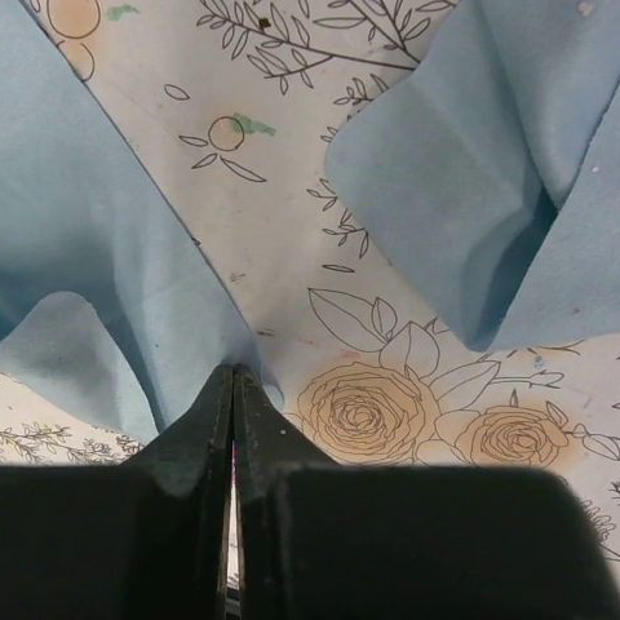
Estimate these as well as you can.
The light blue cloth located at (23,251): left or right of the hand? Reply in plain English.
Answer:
Left, I think.
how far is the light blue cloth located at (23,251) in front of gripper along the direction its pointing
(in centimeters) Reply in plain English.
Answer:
Around 2.8 centimetres forward.
